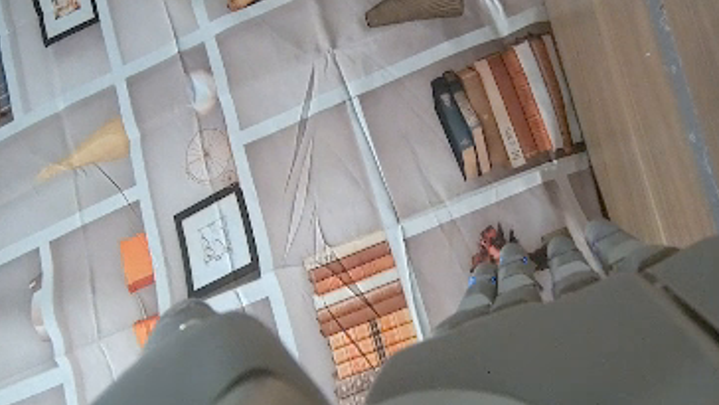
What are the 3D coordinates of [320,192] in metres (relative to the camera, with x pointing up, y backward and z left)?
(0.011, -0.533, 0.039)

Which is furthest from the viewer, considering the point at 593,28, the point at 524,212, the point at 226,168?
the point at 226,168

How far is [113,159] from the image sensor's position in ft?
2.130

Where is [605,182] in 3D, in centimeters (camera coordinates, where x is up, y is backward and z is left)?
(1.8, -40.4, -24.9)

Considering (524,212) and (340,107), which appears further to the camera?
(340,107)

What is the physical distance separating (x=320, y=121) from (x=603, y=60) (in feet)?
1.072

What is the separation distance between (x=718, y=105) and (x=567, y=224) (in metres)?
0.259

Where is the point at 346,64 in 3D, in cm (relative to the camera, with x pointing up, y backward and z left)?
(15.4, -54.5, 1.0)

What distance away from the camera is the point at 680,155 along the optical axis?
23.0 centimetres

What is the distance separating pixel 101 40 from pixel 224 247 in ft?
1.093

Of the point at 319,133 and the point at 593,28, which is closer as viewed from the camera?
the point at 593,28

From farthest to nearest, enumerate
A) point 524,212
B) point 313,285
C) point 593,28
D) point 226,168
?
1. point 226,168
2. point 313,285
3. point 524,212
4. point 593,28

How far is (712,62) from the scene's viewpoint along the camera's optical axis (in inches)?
6.92

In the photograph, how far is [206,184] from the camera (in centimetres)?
59.2

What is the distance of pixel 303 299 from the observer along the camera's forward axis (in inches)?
20.56

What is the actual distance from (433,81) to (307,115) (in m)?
0.158

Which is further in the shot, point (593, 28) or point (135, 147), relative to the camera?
point (135, 147)

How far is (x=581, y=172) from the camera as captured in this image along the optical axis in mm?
443

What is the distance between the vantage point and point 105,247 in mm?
634

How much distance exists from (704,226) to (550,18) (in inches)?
12.66

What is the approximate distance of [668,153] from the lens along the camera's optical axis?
244mm

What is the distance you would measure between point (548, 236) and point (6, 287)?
2.273 ft

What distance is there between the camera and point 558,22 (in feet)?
1.436
